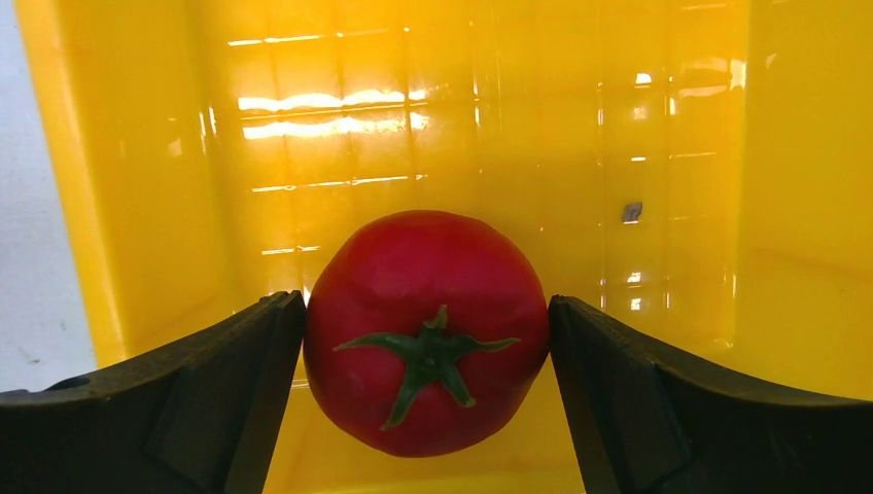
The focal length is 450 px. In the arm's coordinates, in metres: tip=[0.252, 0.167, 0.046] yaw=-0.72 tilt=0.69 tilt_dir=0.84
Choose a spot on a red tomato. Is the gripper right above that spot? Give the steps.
Red tomato: at (426, 328)
Going straight down, the gripper lands at: (424, 301)
Offset right in the image: about 0.001 m
Offset up in the image: about 0.001 m
Image right, in the arm's axes = (cos(yaw), sin(yaw)) = (cos(-0.72), sin(-0.72)) = (0.752, -0.659)
Image up, in the arm's axes = (-sin(yaw), cos(yaw)) = (0.659, 0.752)
Move = offset right * image right + offset up * image up = 0.001 * (0.752, -0.659) + 0.001 * (0.659, 0.752) = (0.001, 0.000) m
Target = tip + move = (0.252, 0.167) + (0.001, 0.000) = (0.253, 0.167) m
Distance to move = sqrt(0.001^2 + 0.000^2) = 0.001 m
Lined up (within 0.02 m)? 0.001 < 0.02, so yes
